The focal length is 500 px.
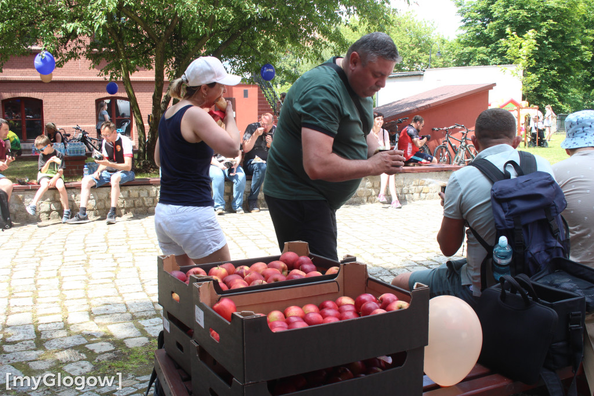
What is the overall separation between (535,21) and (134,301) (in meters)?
46.5

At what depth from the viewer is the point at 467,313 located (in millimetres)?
2311

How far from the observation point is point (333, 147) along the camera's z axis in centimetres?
298

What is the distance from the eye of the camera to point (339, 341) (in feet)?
5.75

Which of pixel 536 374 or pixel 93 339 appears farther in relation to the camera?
pixel 93 339

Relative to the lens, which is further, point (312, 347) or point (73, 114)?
point (73, 114)

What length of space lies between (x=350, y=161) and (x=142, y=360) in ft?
7.13

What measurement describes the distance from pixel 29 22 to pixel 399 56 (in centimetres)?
1254

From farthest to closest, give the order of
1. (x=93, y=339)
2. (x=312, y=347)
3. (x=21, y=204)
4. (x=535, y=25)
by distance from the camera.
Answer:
(x=535, y=25), (x=21, y=204), (x=93, y=339), (x=312, y=347)

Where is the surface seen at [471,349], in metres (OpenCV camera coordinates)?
(0.79, 0.68, 2.28)

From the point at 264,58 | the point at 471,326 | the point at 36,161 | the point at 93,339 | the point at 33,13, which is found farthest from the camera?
the point at 36,161

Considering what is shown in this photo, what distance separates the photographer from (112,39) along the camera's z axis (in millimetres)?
15102

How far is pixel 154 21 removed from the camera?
1441 cm

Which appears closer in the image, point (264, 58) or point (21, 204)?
point (21, 204)

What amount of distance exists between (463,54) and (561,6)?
32.4 ft

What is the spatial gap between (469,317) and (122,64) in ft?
47.7

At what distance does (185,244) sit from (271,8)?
1199 cm

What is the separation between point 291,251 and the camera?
2.79m

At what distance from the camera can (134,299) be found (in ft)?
16.4

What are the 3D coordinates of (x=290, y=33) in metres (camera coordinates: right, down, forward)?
(-0.18, -4.98, 15.32)

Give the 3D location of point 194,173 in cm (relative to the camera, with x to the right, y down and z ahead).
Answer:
(-65, -15, 320)

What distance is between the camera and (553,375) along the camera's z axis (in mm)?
2428

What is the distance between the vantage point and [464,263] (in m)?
3.06
